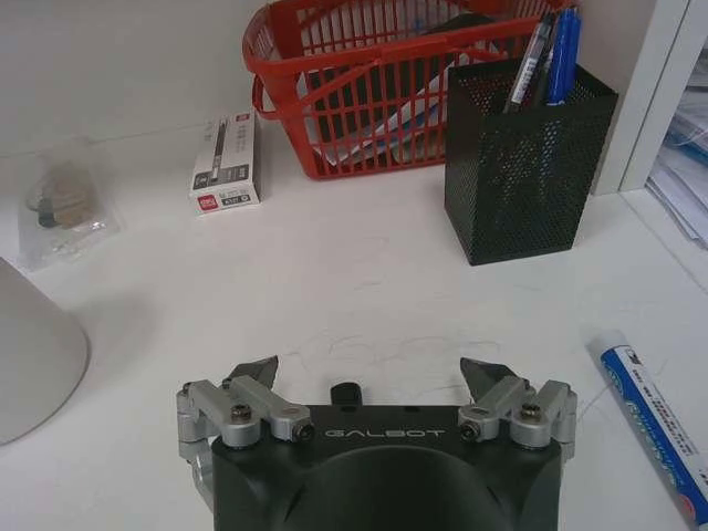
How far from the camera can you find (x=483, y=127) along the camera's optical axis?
23.1 centimetres

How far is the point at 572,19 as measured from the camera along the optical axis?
0.25 meters

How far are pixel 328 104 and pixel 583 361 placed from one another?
0.809 ft

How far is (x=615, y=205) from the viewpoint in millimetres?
325

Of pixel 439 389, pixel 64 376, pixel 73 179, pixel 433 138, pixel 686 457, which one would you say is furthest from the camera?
pixel 73 179

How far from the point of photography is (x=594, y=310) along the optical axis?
0.861 ft

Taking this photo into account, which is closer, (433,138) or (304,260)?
(304,260)

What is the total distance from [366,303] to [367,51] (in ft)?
0.57

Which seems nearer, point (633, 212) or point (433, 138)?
point (633, 212)

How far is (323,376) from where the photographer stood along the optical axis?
0.837 feet

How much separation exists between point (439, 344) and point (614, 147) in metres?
0.20

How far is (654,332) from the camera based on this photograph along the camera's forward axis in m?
0.25

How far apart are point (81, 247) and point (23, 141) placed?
25.7cm

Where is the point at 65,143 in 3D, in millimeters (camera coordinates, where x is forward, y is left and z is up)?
(521, 344, 153)

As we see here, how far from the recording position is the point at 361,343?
0.27 metres

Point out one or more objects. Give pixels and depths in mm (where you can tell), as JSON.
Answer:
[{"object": "small pen box", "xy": [227, 160], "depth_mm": 405}, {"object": "blue pen", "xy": [653, 426], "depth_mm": 198}, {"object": "white cup", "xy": [33, 344], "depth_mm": 245}, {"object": "red basket", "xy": [365, 87], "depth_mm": 325}, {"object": "black mesh pen holder", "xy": [520, 165]}]

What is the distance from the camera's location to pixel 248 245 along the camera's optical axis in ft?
1.15

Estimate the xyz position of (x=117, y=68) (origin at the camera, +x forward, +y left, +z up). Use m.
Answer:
(0.469, 0.253, 0.220)
